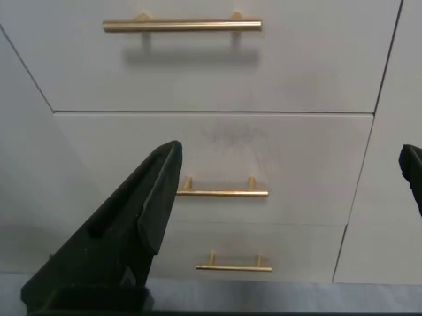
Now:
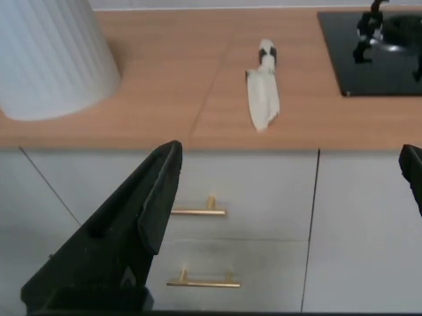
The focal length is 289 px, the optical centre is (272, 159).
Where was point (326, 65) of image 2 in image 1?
out of view
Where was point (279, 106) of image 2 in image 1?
out of view
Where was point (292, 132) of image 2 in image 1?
out of view
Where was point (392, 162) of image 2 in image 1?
out of view
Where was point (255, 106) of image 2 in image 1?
out of view
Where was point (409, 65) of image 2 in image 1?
out of view
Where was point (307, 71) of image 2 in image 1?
out of view
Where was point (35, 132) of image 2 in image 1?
out of view
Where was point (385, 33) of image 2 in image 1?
out of view
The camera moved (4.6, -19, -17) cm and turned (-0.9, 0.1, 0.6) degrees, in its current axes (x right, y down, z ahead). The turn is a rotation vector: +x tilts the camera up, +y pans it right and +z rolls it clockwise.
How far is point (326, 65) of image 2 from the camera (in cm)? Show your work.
Same point in image 1: out of view, so can't triangulate
Estimated depth ≈ 46.4 cm
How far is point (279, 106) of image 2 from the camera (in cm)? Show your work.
Same point in image 1: out of view, so can't triangulate
Estimated depth ≈ 36.2 cm
